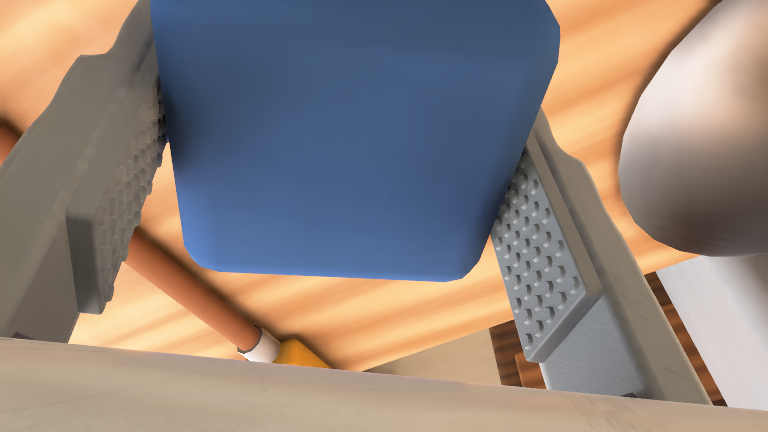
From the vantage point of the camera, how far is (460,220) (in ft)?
0.38

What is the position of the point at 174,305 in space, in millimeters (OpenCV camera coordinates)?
(-175, 75, 458)

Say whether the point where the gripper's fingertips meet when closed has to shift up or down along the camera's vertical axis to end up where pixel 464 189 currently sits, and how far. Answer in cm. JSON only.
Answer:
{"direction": "down", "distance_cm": 3.3}

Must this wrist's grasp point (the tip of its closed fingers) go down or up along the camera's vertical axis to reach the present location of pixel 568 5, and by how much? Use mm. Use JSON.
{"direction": "up", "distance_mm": 76}

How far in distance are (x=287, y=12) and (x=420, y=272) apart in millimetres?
65

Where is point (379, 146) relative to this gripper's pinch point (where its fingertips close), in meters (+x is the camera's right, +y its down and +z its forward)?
(0.010, 0.025, -0.041)

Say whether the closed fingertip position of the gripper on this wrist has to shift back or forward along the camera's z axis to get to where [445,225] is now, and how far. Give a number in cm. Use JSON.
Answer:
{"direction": "back", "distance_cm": 2.5}

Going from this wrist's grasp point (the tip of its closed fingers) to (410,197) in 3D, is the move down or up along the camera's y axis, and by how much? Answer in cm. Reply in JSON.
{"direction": "down", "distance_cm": 3.4}

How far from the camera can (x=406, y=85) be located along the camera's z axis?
0.09 m

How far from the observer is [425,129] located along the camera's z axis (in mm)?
98

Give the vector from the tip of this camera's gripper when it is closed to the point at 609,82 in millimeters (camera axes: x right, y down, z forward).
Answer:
(147, -43, 192)

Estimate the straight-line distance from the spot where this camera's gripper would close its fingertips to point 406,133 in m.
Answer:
0.05

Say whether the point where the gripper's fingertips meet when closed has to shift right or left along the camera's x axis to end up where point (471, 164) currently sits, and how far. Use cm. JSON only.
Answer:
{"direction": "right", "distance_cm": 2.7}

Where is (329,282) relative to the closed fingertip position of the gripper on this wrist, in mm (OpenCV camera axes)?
(-34, 92, 307)

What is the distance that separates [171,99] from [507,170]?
0.06 m

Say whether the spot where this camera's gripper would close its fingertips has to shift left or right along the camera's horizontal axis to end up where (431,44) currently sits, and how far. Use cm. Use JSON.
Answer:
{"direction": "right", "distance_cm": 1.8}

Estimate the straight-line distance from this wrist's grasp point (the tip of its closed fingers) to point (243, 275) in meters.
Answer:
0.32

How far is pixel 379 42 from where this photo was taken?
87mm

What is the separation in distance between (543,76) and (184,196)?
7.1cm

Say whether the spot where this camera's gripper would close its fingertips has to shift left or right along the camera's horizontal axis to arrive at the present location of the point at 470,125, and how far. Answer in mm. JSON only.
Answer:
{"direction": "right", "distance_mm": 26}
